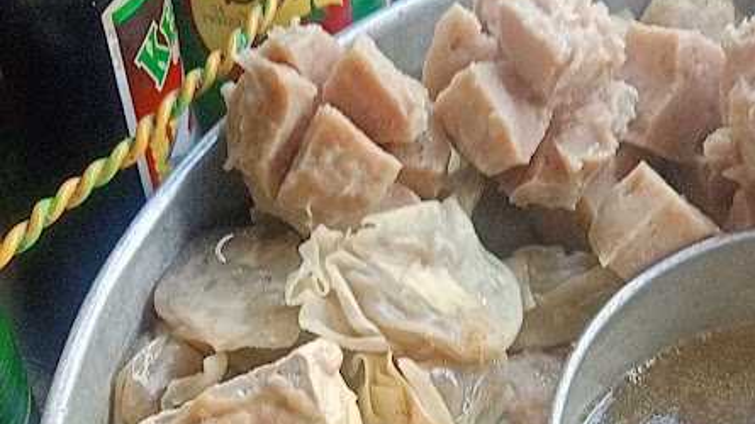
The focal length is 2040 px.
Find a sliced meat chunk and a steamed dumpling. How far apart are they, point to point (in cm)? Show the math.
Sliced meat chunk: at (267, 124), depth ≈ 48.3 cm
Steamed dumpling: at (408, 287), depth ≈ 48.3 cm
Difference in the image plane ≈ 5.1 cm
Depth difference = 48.3 - 48.3 = 0.0 cm
Total distance = sqrt(difference in the image plane^2 + depth difference^2) = sqrt(5.1^2 + 0.0^2) = 5.1 cm
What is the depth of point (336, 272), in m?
0.48
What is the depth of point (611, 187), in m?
0.52
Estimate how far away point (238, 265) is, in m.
0.49
